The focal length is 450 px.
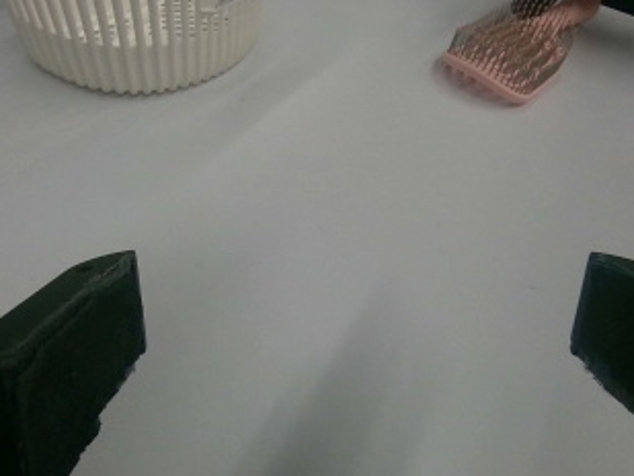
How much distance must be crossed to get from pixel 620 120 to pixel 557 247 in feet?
0.542

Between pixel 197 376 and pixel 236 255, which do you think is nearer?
pixel 197 376

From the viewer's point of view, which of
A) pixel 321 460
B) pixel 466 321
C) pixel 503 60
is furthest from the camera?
pixel 503 60

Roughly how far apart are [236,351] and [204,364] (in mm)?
13

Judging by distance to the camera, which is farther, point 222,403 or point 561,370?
point 561,370

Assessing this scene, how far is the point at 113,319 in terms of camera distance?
0.262 feet

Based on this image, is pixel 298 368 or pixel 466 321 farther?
pixel 466 321

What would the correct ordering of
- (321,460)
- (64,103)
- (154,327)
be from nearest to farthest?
(321,460), (154,327), (64,103)

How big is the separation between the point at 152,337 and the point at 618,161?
0.303 meters

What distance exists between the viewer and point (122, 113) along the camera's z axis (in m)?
0.244

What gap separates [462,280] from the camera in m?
0.209

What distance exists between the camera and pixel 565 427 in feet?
0.559

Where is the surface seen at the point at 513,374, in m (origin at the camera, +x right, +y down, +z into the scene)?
(0.081, 0.056, 0.181)

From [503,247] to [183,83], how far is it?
19.8 cm

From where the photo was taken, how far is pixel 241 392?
6.29 inches

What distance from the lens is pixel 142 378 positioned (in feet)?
0.515

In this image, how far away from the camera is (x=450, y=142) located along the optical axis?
275mm

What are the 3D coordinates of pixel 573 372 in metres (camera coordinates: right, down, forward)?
(0.108, 0.057, 0.186)

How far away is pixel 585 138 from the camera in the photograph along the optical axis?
0.996ft

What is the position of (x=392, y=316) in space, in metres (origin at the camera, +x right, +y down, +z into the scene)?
(0.032, 0.034, 0.190)

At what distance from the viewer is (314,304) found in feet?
0.616

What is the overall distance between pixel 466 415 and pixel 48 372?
15.0cm

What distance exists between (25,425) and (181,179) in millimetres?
174
